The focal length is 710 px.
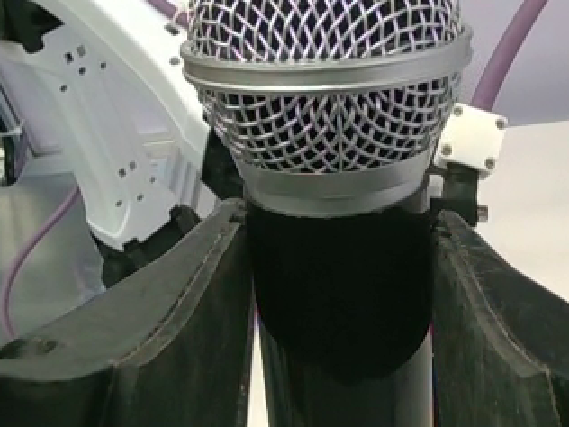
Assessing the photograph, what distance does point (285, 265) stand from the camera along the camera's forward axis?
12.8cm

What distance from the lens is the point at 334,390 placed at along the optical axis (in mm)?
136

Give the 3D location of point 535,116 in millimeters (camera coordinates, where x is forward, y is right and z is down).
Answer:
(917, 339, -130)

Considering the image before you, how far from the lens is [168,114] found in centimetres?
37.8

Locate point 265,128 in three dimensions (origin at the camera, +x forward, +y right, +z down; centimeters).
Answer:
(11.5, -0.3, -1.4)

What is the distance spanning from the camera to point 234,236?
12.3cm

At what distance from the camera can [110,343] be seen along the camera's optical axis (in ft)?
0.259

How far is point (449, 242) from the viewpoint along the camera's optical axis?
0.383 feet

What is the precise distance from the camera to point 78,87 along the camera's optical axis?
513 mm

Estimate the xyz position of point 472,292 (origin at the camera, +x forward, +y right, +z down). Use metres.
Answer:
(0.095, 0.025, 0.011)

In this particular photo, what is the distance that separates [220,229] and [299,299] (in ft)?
0.062

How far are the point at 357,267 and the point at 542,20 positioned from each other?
2.606ft

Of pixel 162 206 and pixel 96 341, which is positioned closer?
pixel 96 341

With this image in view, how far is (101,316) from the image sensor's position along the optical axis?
9.0 centimetres

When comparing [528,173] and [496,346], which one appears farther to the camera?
[528,173]

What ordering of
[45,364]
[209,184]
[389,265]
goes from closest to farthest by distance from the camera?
[45,364] < [389,265] < [209,184]

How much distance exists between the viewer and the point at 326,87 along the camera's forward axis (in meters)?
0.106

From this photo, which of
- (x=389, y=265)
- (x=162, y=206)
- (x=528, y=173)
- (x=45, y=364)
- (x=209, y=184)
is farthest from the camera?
(x=528, y=173)

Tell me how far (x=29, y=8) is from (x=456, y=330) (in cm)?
43.3

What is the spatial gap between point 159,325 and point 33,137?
93.8 centimetres

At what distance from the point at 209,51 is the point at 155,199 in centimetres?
49.4

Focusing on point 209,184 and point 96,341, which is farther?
point 209,184

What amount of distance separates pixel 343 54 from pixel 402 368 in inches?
2.47
